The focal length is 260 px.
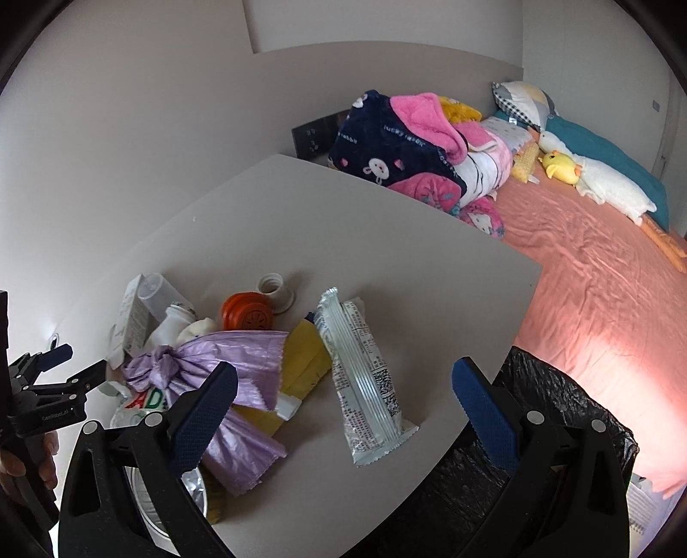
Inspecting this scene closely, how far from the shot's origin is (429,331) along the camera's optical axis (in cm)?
20.7

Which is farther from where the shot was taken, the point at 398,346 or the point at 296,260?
the point at 296,260

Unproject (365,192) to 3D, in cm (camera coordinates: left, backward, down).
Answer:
(-2.8, -33.8, -13.0)

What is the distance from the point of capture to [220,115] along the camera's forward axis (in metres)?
0.335

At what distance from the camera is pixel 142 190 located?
0.309 meters

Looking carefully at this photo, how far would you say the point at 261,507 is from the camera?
0.433ft

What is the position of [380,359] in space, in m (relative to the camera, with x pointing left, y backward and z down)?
(-0.021, -0.152, 0.041)

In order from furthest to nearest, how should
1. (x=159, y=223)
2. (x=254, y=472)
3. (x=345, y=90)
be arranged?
(x=345, y=90) > (x=159, y=223) > (x=254, y=472)

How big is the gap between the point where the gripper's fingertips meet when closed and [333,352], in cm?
2.9

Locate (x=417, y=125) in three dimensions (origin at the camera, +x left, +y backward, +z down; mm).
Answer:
(-139, -414, -308)

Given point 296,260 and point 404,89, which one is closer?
point 296,260

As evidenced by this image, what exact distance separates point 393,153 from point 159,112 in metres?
0.409

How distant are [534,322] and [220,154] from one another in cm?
81.6

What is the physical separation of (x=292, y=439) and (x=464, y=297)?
187mm

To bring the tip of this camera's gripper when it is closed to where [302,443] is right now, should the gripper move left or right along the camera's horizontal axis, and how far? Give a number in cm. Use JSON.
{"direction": "left", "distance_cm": 3.0}

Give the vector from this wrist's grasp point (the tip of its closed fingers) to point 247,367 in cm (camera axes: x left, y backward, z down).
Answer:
(6.0, -1.8, 1.1)

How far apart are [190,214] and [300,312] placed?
0.289 meters

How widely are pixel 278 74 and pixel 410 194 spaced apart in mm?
337

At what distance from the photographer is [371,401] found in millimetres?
141

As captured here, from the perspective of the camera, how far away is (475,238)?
0.265 meters

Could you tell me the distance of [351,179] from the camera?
0.364 metres

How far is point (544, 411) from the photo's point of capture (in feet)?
0.833

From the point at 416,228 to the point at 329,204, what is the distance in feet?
0.379

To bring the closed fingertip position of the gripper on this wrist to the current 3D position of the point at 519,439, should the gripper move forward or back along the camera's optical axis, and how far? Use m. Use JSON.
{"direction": "back", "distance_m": 0.075}

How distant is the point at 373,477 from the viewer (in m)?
0.144

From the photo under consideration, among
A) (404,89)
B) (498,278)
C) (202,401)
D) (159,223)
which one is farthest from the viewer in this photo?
(404,89)

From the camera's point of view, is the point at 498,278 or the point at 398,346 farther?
the point at 498,278
